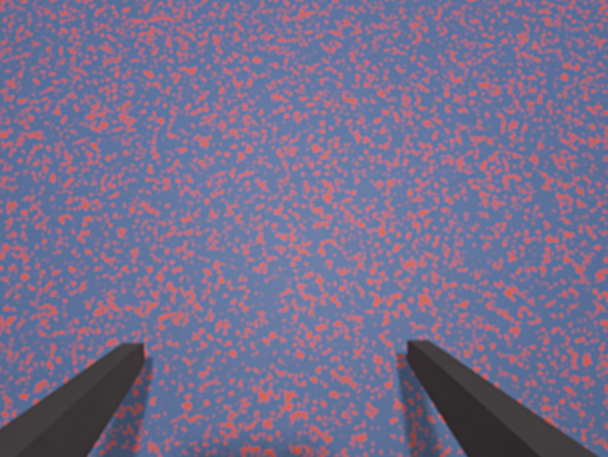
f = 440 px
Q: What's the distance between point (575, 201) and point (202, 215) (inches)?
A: Approximately 6.4 inches
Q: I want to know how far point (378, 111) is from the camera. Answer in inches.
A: Approximately 8.1 inches
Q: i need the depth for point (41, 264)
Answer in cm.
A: Approximately 18.1 centimeters
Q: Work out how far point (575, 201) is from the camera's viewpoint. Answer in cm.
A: Approximately 19.7 centimeters
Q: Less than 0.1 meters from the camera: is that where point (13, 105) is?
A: No
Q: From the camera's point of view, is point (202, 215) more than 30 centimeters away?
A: No
